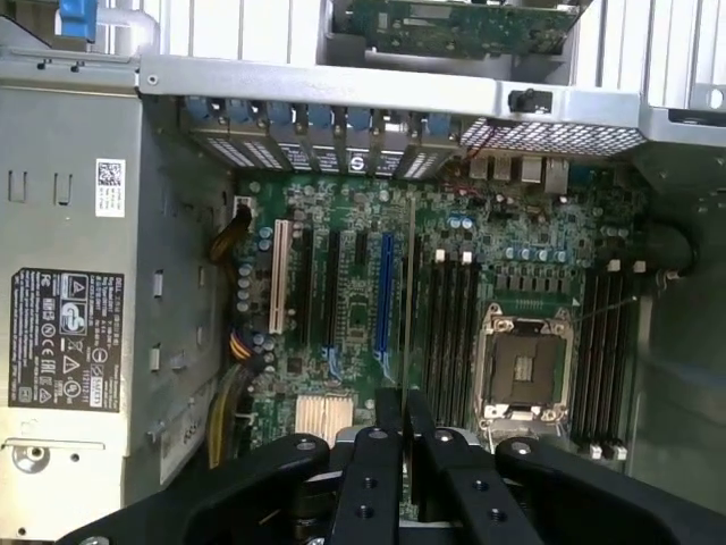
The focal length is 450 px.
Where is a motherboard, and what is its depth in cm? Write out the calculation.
Pixel: (445, 286)
Opposite edges: (235, 301), (626, 303)
Apparent size = √((626 - 235)² + (303 - 301)²) = 391 px
Physical size ≈ 31.1 cm
Distance from the camera = focal length × physical size / apparent size = 450 × 31.1 / 391 = 35.8 cm
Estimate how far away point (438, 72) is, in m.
0.357
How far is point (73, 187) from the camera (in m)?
0.199
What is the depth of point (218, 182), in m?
0.315
